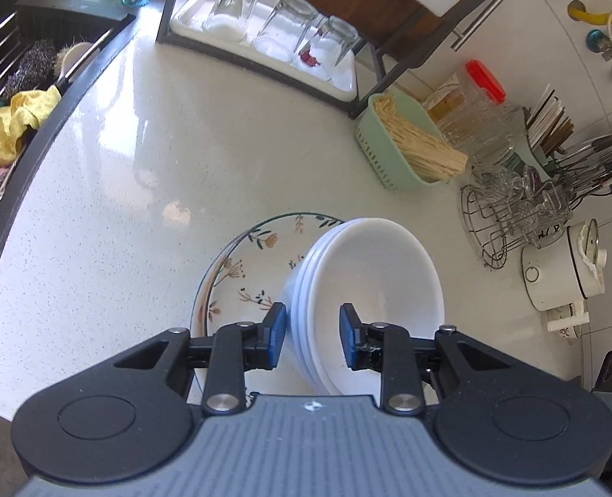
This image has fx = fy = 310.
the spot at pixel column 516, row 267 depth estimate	54.0 cm
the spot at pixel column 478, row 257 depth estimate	45.9 cm
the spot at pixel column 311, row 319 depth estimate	13.3 cm
